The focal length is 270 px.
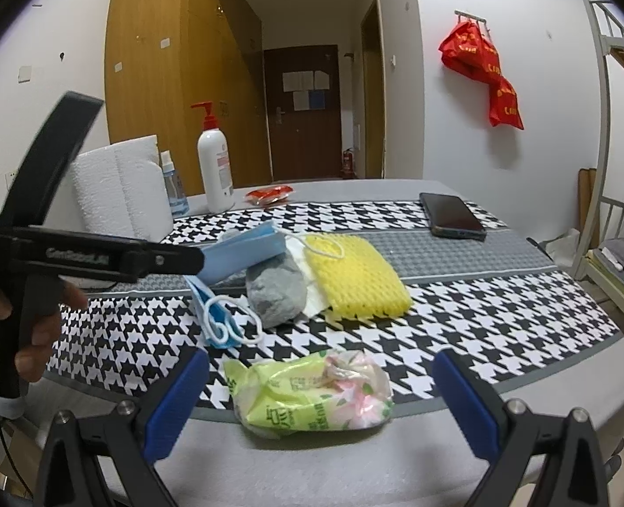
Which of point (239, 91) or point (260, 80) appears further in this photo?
point (260, 80)

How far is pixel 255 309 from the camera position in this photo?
0.188 metres

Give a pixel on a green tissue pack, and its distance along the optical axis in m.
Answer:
[315,394], 0.112 m

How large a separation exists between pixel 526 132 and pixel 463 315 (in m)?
1.650

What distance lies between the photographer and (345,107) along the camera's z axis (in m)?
3.415

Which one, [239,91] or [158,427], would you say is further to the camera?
[239,91]

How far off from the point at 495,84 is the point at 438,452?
1.570m

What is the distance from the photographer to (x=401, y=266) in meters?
0.258

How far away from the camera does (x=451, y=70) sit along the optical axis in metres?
0.996

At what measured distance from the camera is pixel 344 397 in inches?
4.25

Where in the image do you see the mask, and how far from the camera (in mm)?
[240, 254], 228 mm

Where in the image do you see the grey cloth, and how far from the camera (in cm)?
(276, 293), 19.1 cm

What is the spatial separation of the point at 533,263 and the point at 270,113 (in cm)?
391.7

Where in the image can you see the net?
(355, 276)

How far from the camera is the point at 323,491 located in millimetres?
88

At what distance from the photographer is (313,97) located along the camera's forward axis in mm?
3361

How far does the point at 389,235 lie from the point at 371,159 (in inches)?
104.87

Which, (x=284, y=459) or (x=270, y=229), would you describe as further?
(x=270, y=229)

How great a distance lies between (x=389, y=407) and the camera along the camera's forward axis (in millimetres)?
113

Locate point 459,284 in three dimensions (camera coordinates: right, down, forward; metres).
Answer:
(0.139, 0.027, 0.225)

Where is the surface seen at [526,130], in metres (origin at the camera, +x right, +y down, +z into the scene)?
(1.252, -0.760, 1.083)
